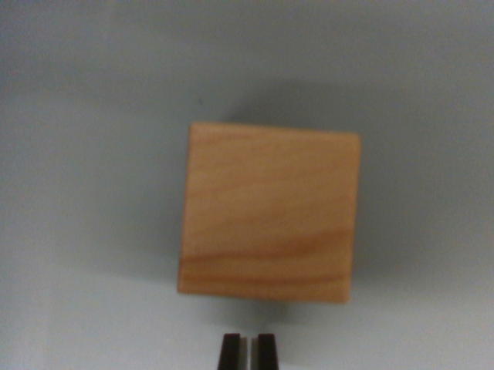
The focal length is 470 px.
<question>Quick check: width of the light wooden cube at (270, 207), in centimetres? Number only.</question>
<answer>4.3</answer>
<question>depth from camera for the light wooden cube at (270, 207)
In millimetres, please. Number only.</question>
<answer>118</answer>
